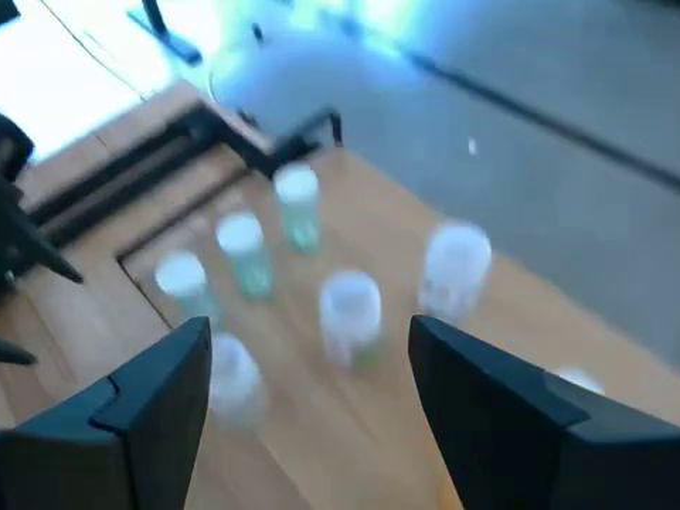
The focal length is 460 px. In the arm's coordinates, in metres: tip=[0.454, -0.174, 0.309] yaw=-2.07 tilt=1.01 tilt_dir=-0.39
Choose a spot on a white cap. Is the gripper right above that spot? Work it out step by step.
White cap: pixel (182, 278)
Spot straight below the gripper: (349, 477)
Offset right in the image ≈ -0.080 m
Offset up in the image ≈ 0.093 m
Image right, in the arm's axes = (cos(yaw), sin(yaw)) = (cos(-2.07), sin(-2.07)) = (-0.479, -0.878)
Image up, in the arm's axes = (-sin(yaw), cos(yaw)) = (0.878, -0.479)
Move = offset right * image right + offset up * image up = -0.080 * (-0.479, -0.878) + 0.093 * (0.878, -0.479) = (0.120, 0.026) m
Goal = tip + move = (0.454, -0.174) + (0.120, 0.026) = (0.574, -0.148) m
Length of the move = sqrt(0.120^2 + 0.026^2) = 0.123 m
Lined up (within 0.02 m)? 0.123 >= 0.02, so no
